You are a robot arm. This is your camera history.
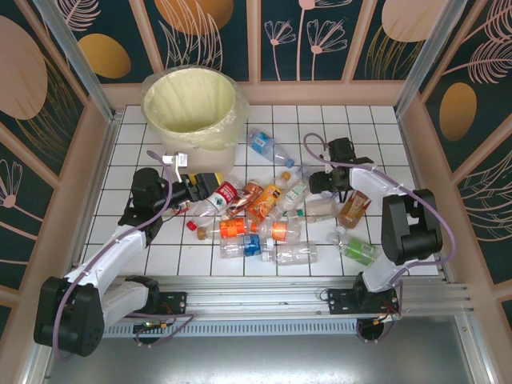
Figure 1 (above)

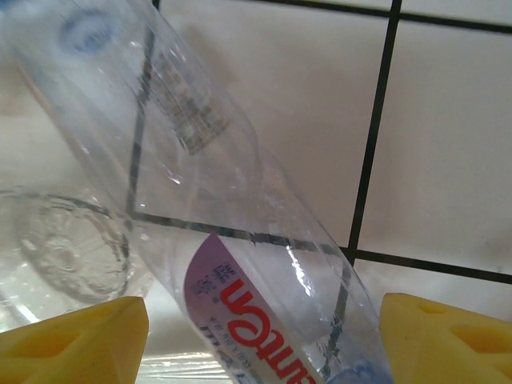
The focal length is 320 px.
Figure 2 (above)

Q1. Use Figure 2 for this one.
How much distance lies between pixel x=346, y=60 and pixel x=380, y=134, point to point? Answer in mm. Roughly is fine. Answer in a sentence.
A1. The direct distance between pixel x=346, y=60 and pixel x=380, y=134 works out to 34 millimetres.

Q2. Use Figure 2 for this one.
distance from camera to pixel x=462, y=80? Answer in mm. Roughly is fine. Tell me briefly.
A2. Pixel x=462, y=80 is at a depth of 128 millimetres.

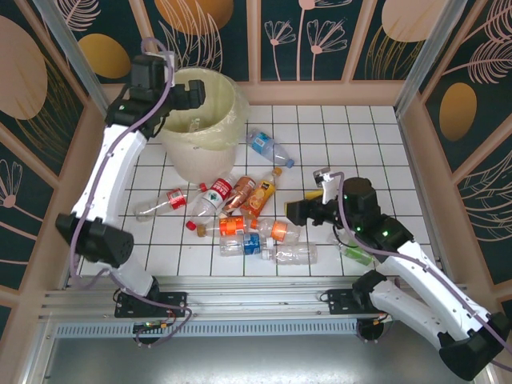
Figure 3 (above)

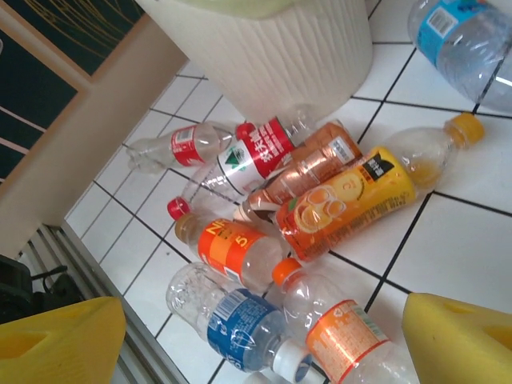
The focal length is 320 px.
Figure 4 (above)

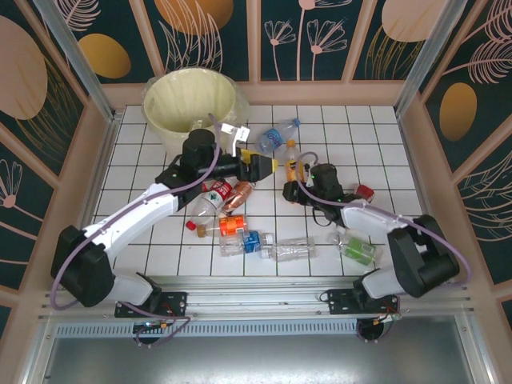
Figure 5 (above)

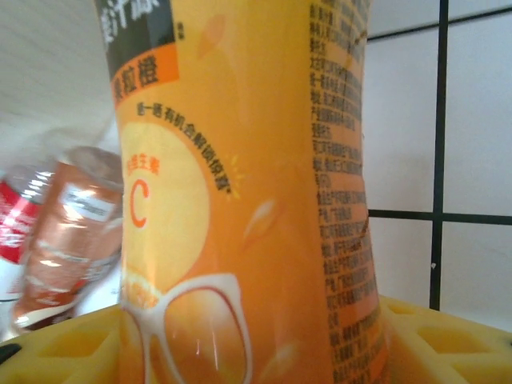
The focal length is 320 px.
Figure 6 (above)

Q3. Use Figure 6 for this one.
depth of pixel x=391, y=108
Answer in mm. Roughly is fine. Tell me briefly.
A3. The camera is separated from pixel x=391, y=108 by 164 millimetres.

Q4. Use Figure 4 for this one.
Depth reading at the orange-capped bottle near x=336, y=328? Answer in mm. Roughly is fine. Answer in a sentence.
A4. The camera is separated from the orange-capped bottle near x=336, y=328 by 237 millimetres.

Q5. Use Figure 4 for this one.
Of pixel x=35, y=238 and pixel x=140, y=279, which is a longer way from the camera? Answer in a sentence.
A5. From the camera's viewpoint, the farther of pixel x=35, y=238 and pixel x=140, y=279 is pixel x=35, y=238.

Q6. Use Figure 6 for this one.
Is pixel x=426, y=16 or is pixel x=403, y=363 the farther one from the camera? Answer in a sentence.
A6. Between pixel x=426, y=16 and pixel x=403, y=363, the object deeper in the scene is pixel x=426, y=16.

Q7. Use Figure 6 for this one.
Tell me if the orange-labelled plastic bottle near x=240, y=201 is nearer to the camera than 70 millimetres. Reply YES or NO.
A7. YES.

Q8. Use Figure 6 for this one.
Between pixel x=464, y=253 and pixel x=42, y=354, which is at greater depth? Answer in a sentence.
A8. Given pixel x=464, y=253 and pixel x=42, y=354, the farther one from the lens is pixel x=464, y=253.

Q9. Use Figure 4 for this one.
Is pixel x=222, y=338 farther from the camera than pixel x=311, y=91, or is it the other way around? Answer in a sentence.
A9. Comparing pixel x=222, y=338 with pixel x=311, y=91, the object at greater depth is pixel x=311, y=91.

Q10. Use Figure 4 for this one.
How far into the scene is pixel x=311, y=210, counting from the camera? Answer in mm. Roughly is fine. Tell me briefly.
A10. Pixel x=311, y=210 appears at a camera distance of 294 millimetres.

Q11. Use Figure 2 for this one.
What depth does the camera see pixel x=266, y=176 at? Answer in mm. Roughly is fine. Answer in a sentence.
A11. The distance from the camera to pixel x=266, y=176 comes out to 136 millimetres.

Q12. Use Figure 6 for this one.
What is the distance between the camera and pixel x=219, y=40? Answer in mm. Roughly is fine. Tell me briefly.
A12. The z-distance from the camera to pixel x=219, y=40 is 50 millimetres.

